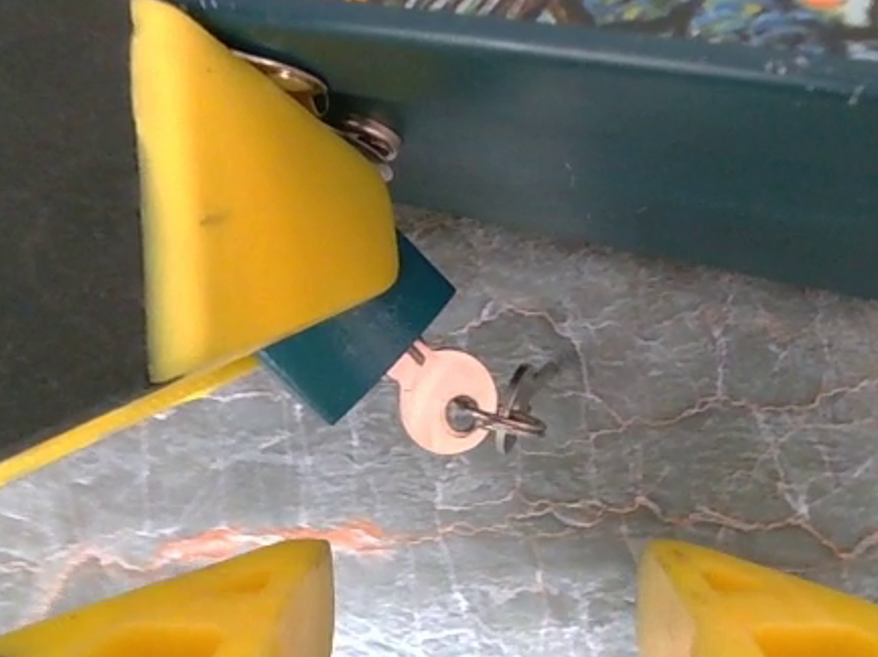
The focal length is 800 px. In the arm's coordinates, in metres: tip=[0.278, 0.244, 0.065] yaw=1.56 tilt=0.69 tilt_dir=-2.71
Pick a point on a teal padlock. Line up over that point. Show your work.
Teal padlock: at (347, 351)
Where the gripper would land: (581, 520)
Error right in the image: about -0.020 m
Error up in the image: about 0.027 m
Image right, in the arm's axes = (cos(yaw), sin(yaw)) = (cos(1.56), sin(1.56)) = (0.011, 1.000)
Image up, in the arm's axes = (-sin(yaw), cos(yaw)) = (-1.000, 0.011)
Move = error right * image right + error up * image up = -0.020 * (0.011, 1.000) + 0.027 * (-1.000, 0.011) = (-0.027, -0.020) m
New position = tip + move = (0.278, 0.244) + (-0.027, -0.020) = (0.251, 0.224) m
Distance to move = sqrt((-0.027)^2 + (-0.020)^2) = 0.034 m
Lined up to begin with (within 0.02 m)? 0.034 >= 0.02, so no
